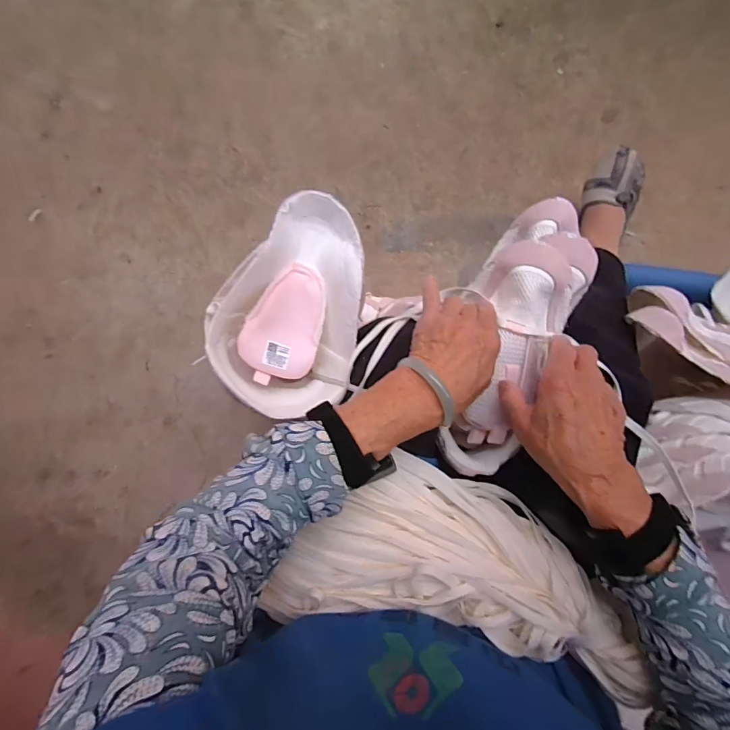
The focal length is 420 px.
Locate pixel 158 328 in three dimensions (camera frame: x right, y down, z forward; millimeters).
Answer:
(-432, -76, 882)

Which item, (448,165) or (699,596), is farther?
(448,165)

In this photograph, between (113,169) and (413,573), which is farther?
(113,169)

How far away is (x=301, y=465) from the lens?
29.3 cm

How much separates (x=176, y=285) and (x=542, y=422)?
0.798m

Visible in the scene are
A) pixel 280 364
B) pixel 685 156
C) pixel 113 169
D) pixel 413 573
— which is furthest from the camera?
pixel 113 169

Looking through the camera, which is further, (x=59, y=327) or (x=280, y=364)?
(x=59, y=327)

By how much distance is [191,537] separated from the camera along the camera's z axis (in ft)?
0.849

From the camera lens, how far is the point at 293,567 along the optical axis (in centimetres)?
37.6

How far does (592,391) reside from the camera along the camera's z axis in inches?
13.19

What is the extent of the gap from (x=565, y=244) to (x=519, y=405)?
17.9 centimetres

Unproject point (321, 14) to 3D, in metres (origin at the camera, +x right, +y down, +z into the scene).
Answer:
(-0.094, -0.754, 0.905)

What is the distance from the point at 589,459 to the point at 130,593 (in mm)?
314

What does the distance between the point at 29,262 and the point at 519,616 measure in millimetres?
1133

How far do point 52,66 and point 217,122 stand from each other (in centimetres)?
43.3

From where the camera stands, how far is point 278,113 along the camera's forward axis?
885 millimetres

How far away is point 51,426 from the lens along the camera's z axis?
35.57 inches

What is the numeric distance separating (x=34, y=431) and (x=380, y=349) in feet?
2.927

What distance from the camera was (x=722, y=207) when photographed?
30.17 inches

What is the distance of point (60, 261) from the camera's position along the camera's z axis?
93.2 centimetres

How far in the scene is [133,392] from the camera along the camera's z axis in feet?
2.898

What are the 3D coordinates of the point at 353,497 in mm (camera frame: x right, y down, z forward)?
(-11, 121, 384)

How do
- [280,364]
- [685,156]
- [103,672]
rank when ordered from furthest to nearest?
[685,156] > [280,364] > [103,672]
